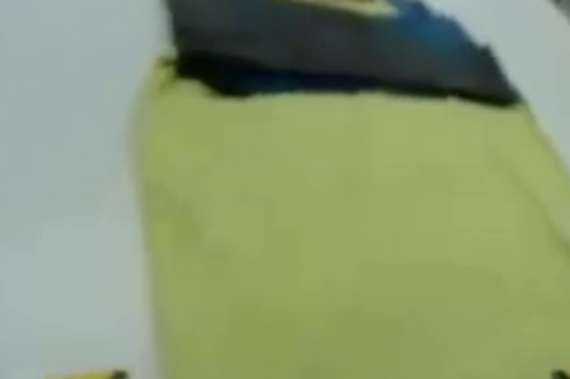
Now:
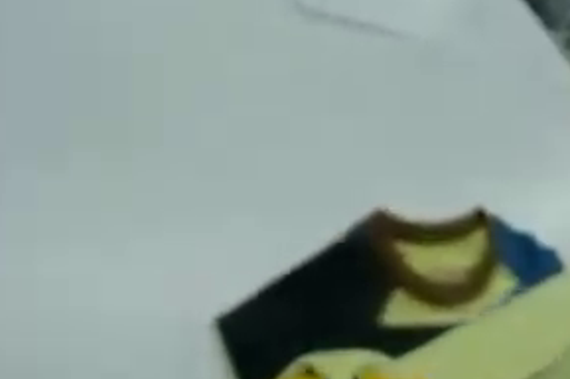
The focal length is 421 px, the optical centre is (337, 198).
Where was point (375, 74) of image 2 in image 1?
out of view
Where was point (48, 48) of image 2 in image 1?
out of view
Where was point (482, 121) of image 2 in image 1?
out of view
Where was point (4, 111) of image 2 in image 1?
out of view
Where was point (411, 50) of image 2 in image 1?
out of view
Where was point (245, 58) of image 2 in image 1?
out of view
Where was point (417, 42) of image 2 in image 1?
out of view
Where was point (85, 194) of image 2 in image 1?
out of view
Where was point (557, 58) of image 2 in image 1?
out of view
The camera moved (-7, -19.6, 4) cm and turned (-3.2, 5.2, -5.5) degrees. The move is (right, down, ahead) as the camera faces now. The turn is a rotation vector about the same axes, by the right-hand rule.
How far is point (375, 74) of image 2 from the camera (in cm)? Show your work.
In image 1: out of view, so can't triangulate
Depth ≈ 38.7 cm
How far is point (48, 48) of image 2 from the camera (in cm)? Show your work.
In image 1: out of view, so can't triangulate
Depth ≈ 22.5 cm
